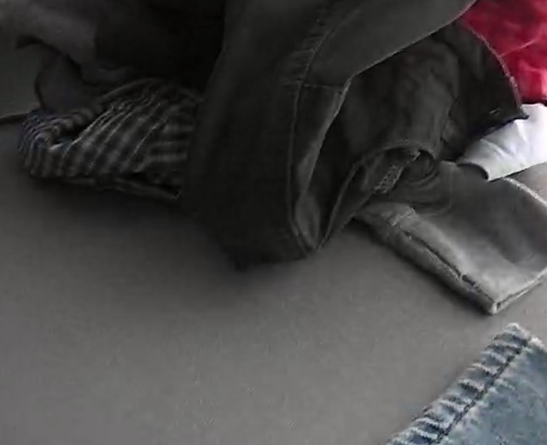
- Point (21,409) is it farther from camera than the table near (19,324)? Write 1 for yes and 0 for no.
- 0
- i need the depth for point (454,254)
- about 33.1 cm
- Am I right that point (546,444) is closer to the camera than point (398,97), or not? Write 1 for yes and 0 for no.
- 1
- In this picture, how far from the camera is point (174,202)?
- about 37.6 cm
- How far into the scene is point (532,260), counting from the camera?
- about 34.0 cm
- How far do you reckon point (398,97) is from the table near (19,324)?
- about 22.4 cm
